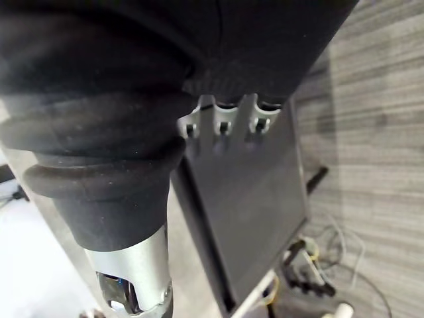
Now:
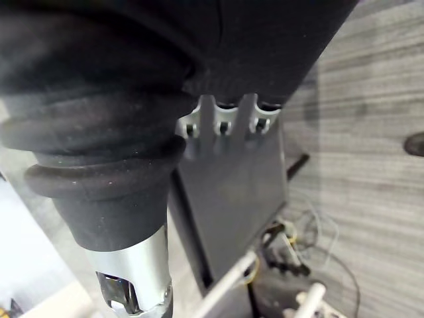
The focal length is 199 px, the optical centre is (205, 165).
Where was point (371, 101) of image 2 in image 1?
[391, 111]
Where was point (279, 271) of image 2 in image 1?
[301, 291]
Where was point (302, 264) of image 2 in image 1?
[326, 283]
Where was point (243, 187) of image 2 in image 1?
[263, 205]
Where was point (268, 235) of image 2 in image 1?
[288, 252]
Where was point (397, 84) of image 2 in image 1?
[417, 93]
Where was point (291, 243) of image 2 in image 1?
[313, 261]
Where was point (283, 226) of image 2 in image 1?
[303, 242]
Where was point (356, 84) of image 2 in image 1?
[373, 95]
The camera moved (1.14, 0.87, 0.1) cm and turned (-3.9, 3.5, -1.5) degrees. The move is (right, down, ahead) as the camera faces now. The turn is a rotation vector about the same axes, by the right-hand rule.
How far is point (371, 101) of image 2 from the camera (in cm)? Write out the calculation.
Match in image 1: (391, 111)
Lens distortion: small
Without the rotation = (391, 111) rotated by (3.9, -3.5, 1.5) degrees = (374, 104)
Disparity in x = 374 - 371 = 3 px, too small to triangulate
Depth by eye ≈ 52.4 cm
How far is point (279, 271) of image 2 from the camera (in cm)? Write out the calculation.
Match in image 1: (301, 291)
Lens distortion: small
Without the rotation = (301, 291) rotated by (3.9, -3.5, 1.5) degrees = (280, 272)
Disparity in x = 280 - 279 = 1 px, too small to triangulate
Depth by eye ≈ 113.6 cm
